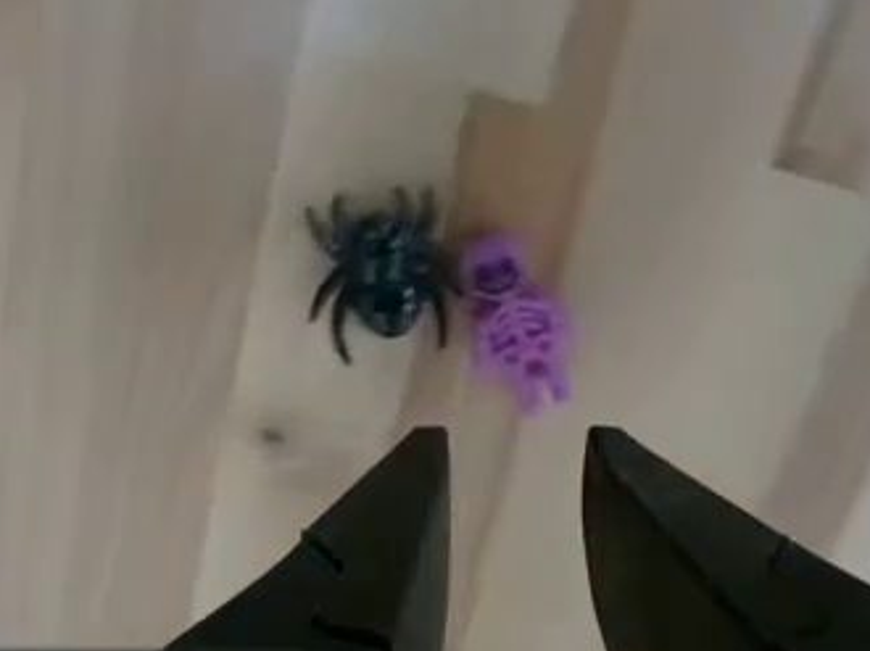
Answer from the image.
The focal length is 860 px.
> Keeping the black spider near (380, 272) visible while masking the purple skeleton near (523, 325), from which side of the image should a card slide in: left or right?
right
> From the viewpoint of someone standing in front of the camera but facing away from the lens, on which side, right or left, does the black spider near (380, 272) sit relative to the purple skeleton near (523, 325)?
left
